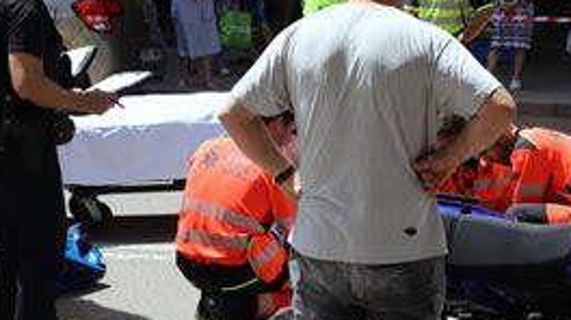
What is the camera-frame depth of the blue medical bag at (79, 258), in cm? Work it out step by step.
Edge pixels: (79, 223), (67, 293)
True size across the view ≈ 35.1 cm
Apparent size = sqrt((79 - 67)^2 + (293 - 223)^2) = 71 px
Focal length ≈ 1490 px
Depth = focal length * true size / apparent size = 1490 * 35.1 / 71 = 736.6 cm
